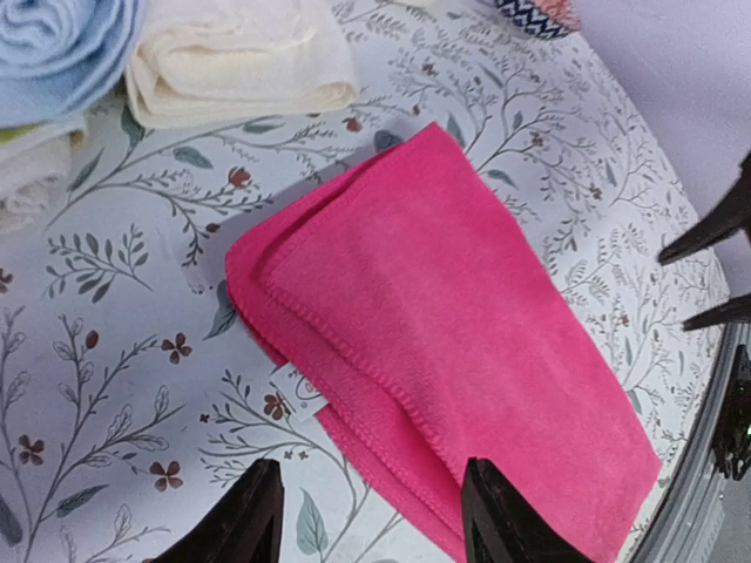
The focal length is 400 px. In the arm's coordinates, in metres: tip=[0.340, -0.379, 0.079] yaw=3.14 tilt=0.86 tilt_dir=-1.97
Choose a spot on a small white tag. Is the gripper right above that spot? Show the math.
Small white tag: pixel (303, 399)
Spot straight below the gripper: (301, 448)
Gap right in the image ≈ 0.001 m
Gap up in the image ≈ 0.022 m
Image right, in the arm's axes = (cos(yaw), sin(yaw)) = (cos(3.14), sin(3.14)) = (-1.000, 0.002)
Image up, in the arm's axes = (-sin(yaw), cos(yaw)) = (-0.002, -1.000)
Move = gap right * image right + gap up * image up = 0.001 * (-1.000, 0.002) + 0.022 * (-0.002, -1.000) = (-0.001, -0.022) m
Goal = tip + move = (0.340, -0.379) + (-0.001, -0.022) = (0.339, -0.401) m
Distance to move = sqrt((-0.001)^2 + (-0.022)^2) = 0.022 m
Lined up (within 0.02 m)? 0.022 >= 0.02, so no
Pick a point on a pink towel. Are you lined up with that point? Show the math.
Pink towel: pixel (397, 284)
Spot straight below the gripper: (301, 448)
Gap right in the image ≈ 0.043 m
Gap up in the image ≈ 0.078 m
Image right, in the arm's axes = (cos(yaw), sin(yaw)) = (cos(3.14), sin(3.14)) = (-1.000, 0.002)
Image up, in the arm's axes = (-sin(yaw), cos(yaw)) = (-0.002, -1.000)
Move = gap right * image right + gap up * image up = 0.043 * (-1.000, 0.002) + 0.078 * (-0.002, -1.000) = (-0.043, -0.078) m
Goal = tip + move = (0.340, -0.379) + (-0.043, -0.078) = (0.297, -0.457) m
Distance to move = sqrt((-0.043)^2 + (-0.078)^2) = 0.089 m
Lined up (within 0.02 m)? 0.089 >= 0.02, so no
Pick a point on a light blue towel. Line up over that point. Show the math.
Light blue towel: pixel (66, 49)
Spot straight below the gripper: (301, 448)
Gap right in the image ≈ -0.120 m
Gap up in the image ≈ 0.135 m
Image right, in the arm's axes = (cos(yaw), sin(yaw)) = (cos(3.14), sin(3.14)) = (-1.000, 0.002)
Image up, in the arm's axes = (-sin(yaw), cos(yaw)) = (-0.002, -1.000)
Move = gap right * image right + gap up * image up = -0.120 * (-1.000, 0.002) + 0.135 * (-0.002, -1.000) = (0.120, -0.135) m
Goal = tip + move = (0.340, -0.379) + (0.120, -0.135) = (0.460, -0.514) m
Distance to move = sqrt(0.120^2 + (-0.135)^2) = 0.181 m
Already lined up (within 0.02 m)? 0.181 >= 0.02, so no
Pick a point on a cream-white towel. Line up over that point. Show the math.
Cream-white towel: pixel (212, 61)
Spot straight below the gripper: (301, 448)
Gap right in the image ≈ -0.066 m
Gap up in the image ≈ 0.186 m
Image right, in the arm's axes = (cos(yaw), sin(yaw)) = (cos(3.14), sin(3.14)) = (-1.000, 0.002)
Image up, in the arm's axes = (-sin(yaw), cos(yaw)) = (-0.002, -1.000)
Move = gap right * image right + gap up * image up = -0.066 * (-1.000, 0.002) + 0.186 * (-0.002, -1.000) = (0.066, -0.186) m
Goal = tip + move = (0.340, -0.379) + (0.066, -0.186) = (0.406, -0.565) m
Distance to move = sqrt(0.066^2 + (-0.186)^2) = 0.197 m
Already lined up (within 0.02 m)? 0.197 >= 0.02, so no
